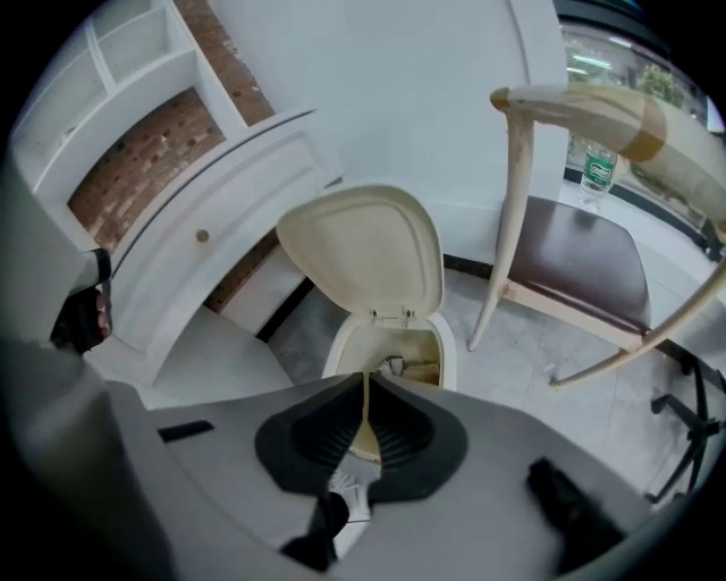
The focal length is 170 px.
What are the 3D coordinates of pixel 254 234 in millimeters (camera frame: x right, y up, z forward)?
(-188, 95, 259)

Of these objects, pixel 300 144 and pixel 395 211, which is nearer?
pixel 395 211

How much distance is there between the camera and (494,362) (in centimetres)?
48.1

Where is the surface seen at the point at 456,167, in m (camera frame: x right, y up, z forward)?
(0.298, 0.392, 0.443)

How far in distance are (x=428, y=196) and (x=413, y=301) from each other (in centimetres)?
53.2

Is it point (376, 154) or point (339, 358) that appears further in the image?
point (376, 154)

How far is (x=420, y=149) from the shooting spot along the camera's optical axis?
0.467 m

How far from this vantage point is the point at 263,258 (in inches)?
34.18

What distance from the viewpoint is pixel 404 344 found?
0.463 metres

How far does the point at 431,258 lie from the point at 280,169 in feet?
0.956

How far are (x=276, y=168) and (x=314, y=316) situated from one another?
2.679 feet

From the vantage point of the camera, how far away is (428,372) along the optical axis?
1.578 feet

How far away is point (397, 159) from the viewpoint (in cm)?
54.6

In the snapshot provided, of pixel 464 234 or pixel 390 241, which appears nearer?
pixel 390 241

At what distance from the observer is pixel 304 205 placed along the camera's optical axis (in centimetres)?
14.1

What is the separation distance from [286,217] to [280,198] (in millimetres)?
161

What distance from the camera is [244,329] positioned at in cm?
84.5

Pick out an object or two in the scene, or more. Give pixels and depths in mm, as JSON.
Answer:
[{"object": "container", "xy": [397, 367], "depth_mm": 520}]
